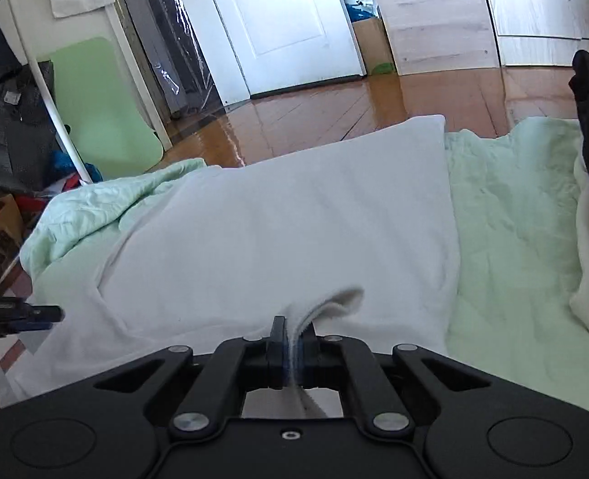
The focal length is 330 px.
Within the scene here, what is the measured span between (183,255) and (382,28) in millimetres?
1249

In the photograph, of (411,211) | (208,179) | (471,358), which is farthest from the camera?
(208,179)

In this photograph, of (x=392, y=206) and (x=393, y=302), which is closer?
(x=393, y=302)

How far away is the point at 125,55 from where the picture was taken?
3.364ft

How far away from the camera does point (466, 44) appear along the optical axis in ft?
3.337

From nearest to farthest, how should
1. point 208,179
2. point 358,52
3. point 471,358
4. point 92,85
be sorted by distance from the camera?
point 471,358 → point 208,179 → point 92,85 → point 358,52

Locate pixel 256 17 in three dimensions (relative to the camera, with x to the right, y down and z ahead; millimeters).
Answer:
(-184, -1098, 1391)

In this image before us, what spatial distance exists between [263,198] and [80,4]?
45.08 inches

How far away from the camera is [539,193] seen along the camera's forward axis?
28.4cm

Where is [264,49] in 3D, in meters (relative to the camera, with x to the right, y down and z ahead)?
(-0.145, -0.948, 1.483)

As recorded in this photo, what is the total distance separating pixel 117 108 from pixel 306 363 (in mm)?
1208

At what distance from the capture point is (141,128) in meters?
1.083

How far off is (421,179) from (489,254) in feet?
0.454

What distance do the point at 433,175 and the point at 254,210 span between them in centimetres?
23.3

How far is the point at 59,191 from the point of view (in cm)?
72.3

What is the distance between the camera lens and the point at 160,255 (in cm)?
41.8

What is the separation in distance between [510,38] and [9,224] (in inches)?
67.93

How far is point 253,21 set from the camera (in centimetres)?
141.6

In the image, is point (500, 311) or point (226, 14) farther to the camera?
point (226, 14)

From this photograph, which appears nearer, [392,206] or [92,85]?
[392,206]

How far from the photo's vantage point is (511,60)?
0.981 meters

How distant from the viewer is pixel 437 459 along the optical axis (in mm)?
42

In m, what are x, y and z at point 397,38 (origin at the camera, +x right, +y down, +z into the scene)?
(0.415, -0.805, 1.132)
